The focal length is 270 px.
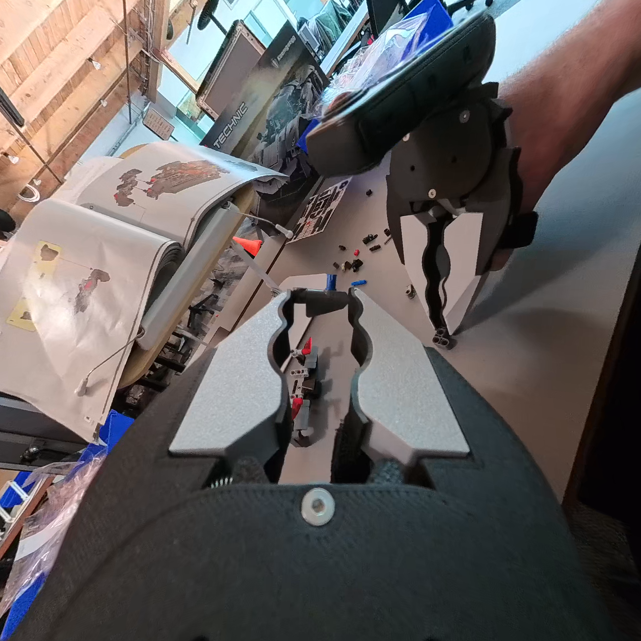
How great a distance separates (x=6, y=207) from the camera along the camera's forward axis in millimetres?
4787

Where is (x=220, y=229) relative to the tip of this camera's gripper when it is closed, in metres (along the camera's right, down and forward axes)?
(-0.129, -0.101, 0.195)

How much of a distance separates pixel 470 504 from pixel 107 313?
0.367 meters

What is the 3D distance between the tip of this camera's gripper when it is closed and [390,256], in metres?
0.224

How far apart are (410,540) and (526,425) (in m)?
0.168

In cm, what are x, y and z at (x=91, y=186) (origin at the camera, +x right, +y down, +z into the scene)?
(-31.7, -18.6, 37.3)

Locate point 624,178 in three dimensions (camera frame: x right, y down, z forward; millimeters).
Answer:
(224, -105, 198)

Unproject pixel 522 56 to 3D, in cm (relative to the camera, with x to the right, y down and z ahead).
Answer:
(27.1, -35.4, 36.1)

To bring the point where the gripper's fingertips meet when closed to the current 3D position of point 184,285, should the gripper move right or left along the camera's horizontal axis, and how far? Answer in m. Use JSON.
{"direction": "left", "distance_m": 0.165}

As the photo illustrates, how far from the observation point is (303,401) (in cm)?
26.9

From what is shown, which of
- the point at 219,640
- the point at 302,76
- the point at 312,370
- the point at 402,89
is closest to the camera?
the point at 219,640

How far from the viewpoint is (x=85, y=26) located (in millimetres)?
4136

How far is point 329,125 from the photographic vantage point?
0.121 metres

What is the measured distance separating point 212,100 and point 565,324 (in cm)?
108.7

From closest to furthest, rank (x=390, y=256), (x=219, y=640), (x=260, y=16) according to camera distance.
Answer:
(x=219, y=640) → (x=390, y=256) → (x=260, y=16)

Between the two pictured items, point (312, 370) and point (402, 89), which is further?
point (312, 370)

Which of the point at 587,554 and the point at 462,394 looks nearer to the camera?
the point at 462,394

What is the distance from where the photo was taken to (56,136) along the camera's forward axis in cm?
490.4

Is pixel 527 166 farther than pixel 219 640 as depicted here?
Yes

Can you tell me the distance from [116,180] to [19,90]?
619.3 centimetres

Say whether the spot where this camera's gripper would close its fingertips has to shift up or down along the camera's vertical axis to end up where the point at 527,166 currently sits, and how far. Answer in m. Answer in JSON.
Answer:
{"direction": "up", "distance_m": 0.079}

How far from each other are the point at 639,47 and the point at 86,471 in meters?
0.830

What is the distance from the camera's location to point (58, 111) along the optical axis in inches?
188.07

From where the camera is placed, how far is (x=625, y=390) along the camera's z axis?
0.147 metres

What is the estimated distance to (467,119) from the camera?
14.8cm

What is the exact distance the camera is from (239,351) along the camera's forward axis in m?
0.091

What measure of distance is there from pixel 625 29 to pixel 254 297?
58.5 centimetres
